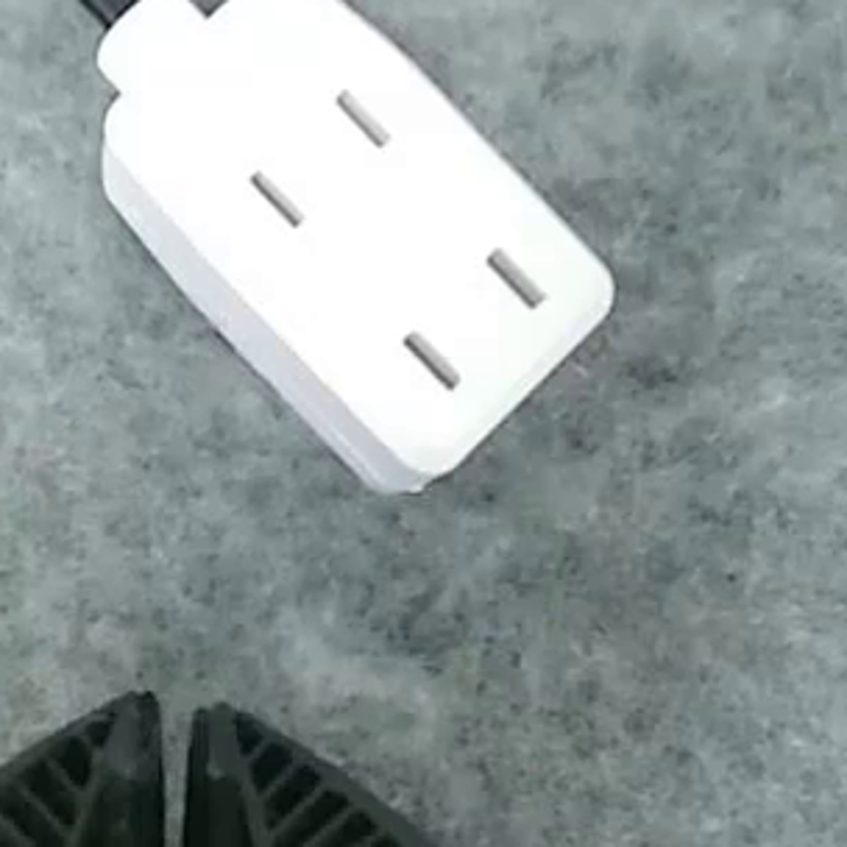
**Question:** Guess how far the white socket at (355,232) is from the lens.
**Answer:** 12.6 centimetres.

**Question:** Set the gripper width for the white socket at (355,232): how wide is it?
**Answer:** 3.4 centimetres.

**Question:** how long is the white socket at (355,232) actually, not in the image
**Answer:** 5.8 centimetres.

